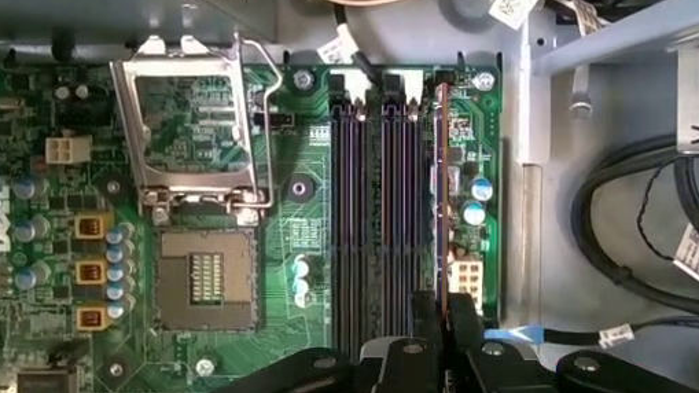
Q: Given the metal drive cage at (651, 26) and the open CPU socket at (206, 278), return the one farther from the camera.
A: The open CPU socket.
Q: Distance of the metal drive cage at (651, 26) relative to the open CPU socket at (206, 278), in centimetres?
A: Roughly 18.5 cm.
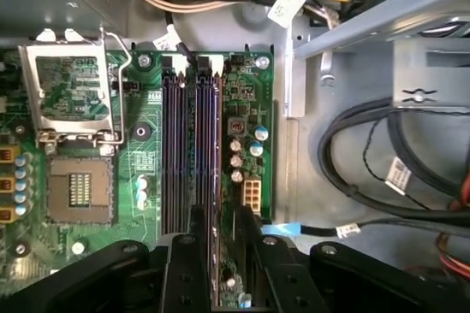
Q: Distance of the ram at (216, 150) relative to the CPU socket at (80, 189), in centimetres?
A: Roughly 8.8 cm.
